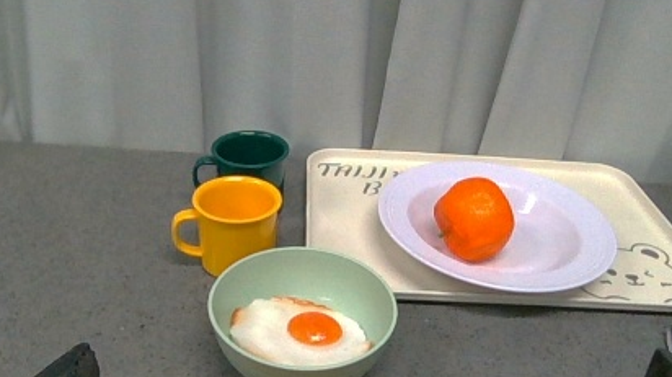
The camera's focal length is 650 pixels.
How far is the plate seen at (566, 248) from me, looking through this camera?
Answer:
62.9 centimetres.
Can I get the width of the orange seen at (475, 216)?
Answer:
6.6 centimetres.
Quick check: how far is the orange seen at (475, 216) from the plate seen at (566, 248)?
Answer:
12.2 centimetres.
